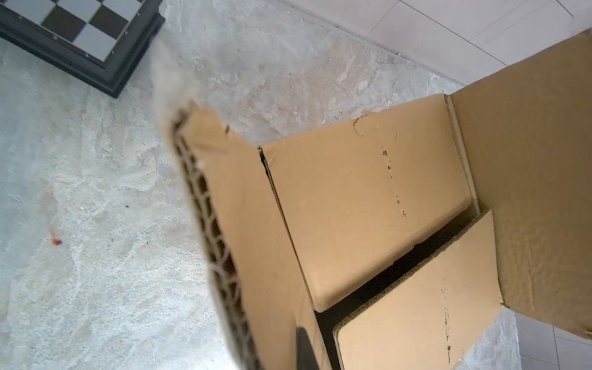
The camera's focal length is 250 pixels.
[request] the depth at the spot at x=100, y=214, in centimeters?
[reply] I'd say 25.7 centimeters.
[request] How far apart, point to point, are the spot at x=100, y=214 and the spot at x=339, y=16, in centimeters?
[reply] Looks like 49.9 centimeters.
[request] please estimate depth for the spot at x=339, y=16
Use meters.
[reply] 0.491 meters, roughly.
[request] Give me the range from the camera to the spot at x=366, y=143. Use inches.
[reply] 7.4 inches or so.
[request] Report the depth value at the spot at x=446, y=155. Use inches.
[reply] 9.0 inches from the camera.
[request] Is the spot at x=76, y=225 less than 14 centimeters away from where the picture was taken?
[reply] no
